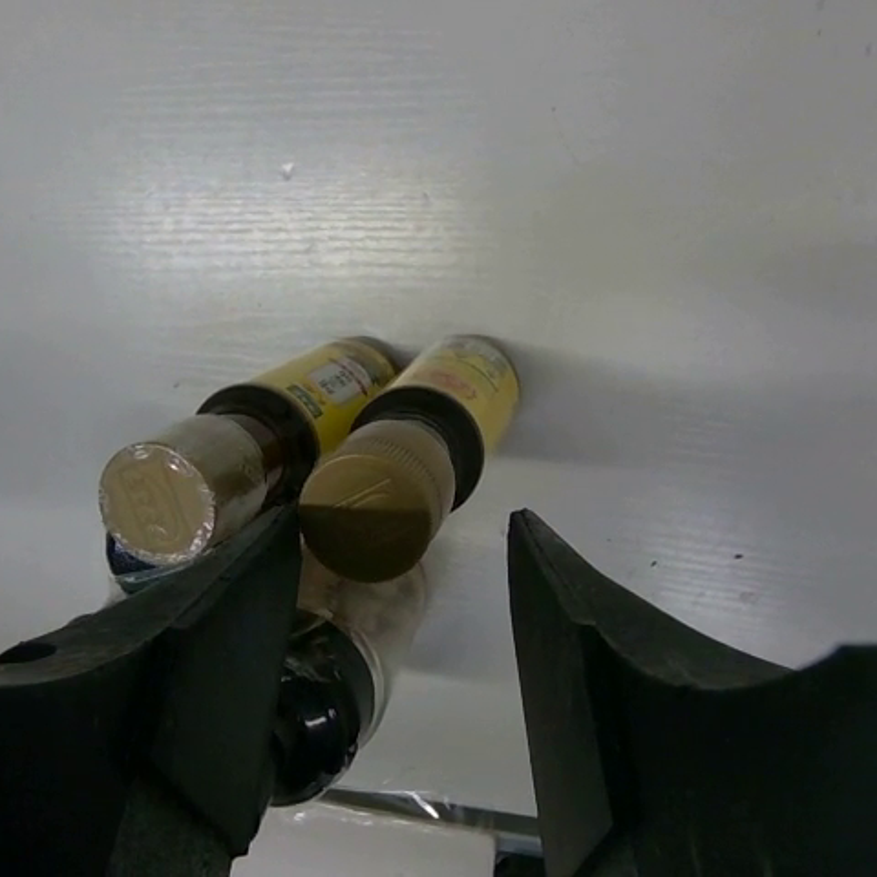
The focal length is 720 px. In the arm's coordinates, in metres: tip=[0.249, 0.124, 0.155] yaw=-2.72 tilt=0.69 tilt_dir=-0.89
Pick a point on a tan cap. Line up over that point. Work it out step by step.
Tan cap: at (379, 497)
Going straight down, the gripper lands at: (401, 525)
Offset right in the image ~ -0.005 m
Offset up in the image ~ 0.006 m
Image right, in the arm's axes = (cos(yaw), sin(yaw)) = (cos(-2.72), sin(-2.72)) = (-0.912, -0.409)
Image up, in the arm's axes = (-sin(yaw), cos(yaw)) = (0.409, -0.912)
Move = offset right * image right + offset up * image up = -0.005 * (-0.912, -0.409) + 0.006 * (0.409, -0.912) = (0.007, -0.003) m
Goal = tip + move = (0.249, 0.124) + (0.007, -0.003) = (0.256, 0.121) m
Distance to move = sqrt(0.007**2 + (-0.003)**2) = 0.008 m
Lined up before the move (within 0.02 m)? 0.008 < 0.02, so yes
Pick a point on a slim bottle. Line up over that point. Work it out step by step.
Slim bottle: at (353, 631)
Going straight down, the gripper lands at: (401, 525)
Offset right in the image ~ -0.031 m
Offset up in the image ~ -0.057 m
Image right, in the arm's axes = (cos(yaw), sin(yaw)) = (cos(-2.72), sin(-2.72)) = (-0.912, -0.409)
Image up, in the arm's axes = (-sin(yaw), cos(yaw)) = (0.409, -0.912)
Move = offset right * image right + offset up * image up = -0.031 * (-0.912, -0.409) + (-0.057) * (0.409, -0.912) = (0.005, 0.065) m
Goal = tip + move = (0.249, 0.124) + (0.005, 0.065) = (0.254, 0.189) m
Distance to move = sqrt(0.005**2 + 0.065**2) = 0.065 m
Lined up before the move (within 0.02 m)? 0.065 >= 0.02, so no
